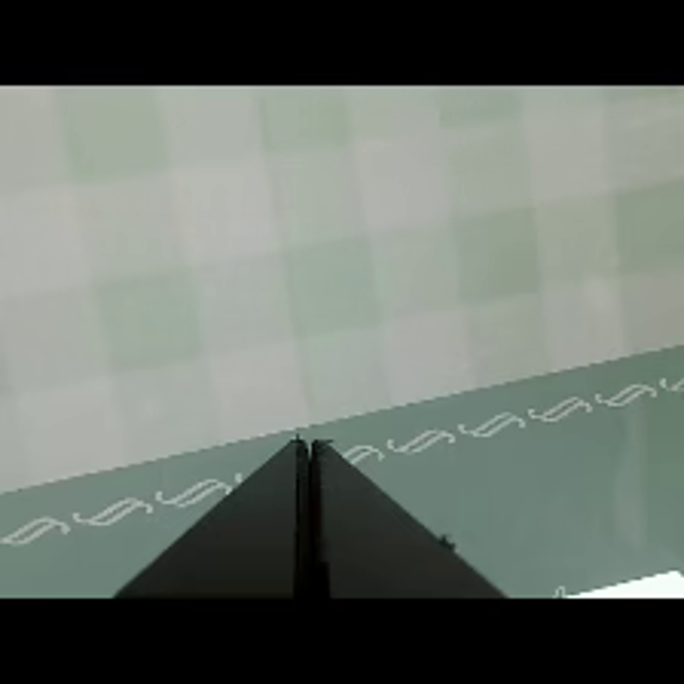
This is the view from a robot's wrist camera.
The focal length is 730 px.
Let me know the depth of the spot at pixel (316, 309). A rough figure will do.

32 centimeters.

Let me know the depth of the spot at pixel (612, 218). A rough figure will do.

34 centimeters.

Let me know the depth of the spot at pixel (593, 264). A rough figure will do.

34 centimeters.

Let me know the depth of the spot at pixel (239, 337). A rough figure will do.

31 centimeters.

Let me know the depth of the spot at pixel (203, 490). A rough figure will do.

32 centimeters.

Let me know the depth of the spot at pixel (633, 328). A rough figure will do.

35 centimeters.

